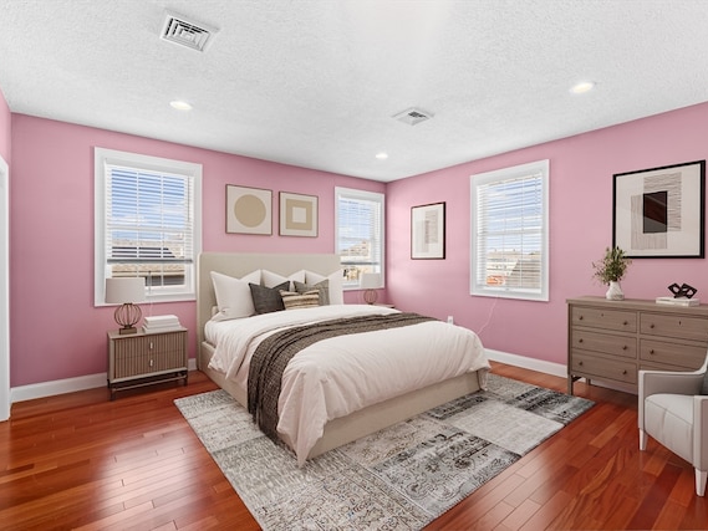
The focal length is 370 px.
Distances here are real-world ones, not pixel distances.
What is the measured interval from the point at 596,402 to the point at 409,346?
1.88m

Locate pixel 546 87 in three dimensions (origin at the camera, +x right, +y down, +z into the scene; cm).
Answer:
(150, -138, 284)

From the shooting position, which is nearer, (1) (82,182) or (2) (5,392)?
(2) (5,392)

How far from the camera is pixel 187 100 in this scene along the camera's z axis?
3.17 m

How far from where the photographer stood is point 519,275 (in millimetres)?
4493

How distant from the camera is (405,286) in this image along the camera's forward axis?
19.6 ft

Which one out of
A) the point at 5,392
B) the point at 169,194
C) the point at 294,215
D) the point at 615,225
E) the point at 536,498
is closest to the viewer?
the point at 536,498

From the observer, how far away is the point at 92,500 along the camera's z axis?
2049 mm

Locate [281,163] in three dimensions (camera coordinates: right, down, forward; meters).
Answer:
(-0.98, -1.39, 5.11)

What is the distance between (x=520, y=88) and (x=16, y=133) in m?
4.41

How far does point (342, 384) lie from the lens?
8.05ft

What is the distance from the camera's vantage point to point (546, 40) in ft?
7.32

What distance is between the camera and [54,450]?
8.46 ft

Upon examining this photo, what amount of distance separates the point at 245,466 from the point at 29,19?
2.89m

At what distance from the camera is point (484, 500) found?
198cm

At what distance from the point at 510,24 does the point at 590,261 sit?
2.72m

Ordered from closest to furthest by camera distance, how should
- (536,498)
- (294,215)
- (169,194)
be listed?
(536,498), (169,194), (294,215)

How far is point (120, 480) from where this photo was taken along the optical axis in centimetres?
223

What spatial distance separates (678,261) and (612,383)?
1.31 metres

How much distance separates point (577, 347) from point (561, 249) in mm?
1172

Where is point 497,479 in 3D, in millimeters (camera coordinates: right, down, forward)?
(851, 1269, 2171)

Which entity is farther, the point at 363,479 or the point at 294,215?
the point at 294,215

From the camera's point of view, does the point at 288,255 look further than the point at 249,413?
Yes
